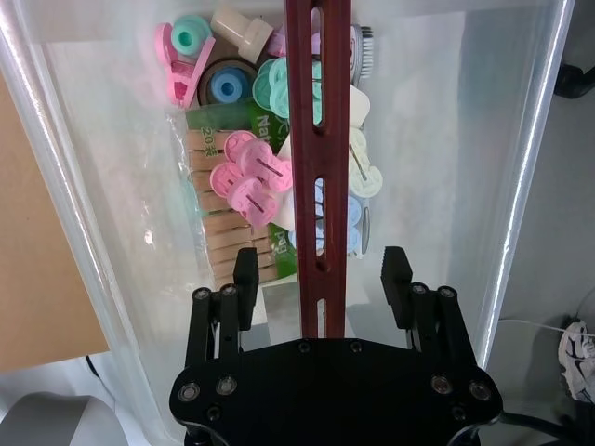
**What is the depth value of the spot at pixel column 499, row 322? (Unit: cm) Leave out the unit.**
120.1

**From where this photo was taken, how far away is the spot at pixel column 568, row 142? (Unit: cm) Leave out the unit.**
91.9

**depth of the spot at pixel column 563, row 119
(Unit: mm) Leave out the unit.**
883

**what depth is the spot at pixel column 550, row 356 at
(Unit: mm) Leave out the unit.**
1315

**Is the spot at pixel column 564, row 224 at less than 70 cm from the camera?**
no

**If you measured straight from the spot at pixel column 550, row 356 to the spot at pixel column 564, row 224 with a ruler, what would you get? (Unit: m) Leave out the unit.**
0.563

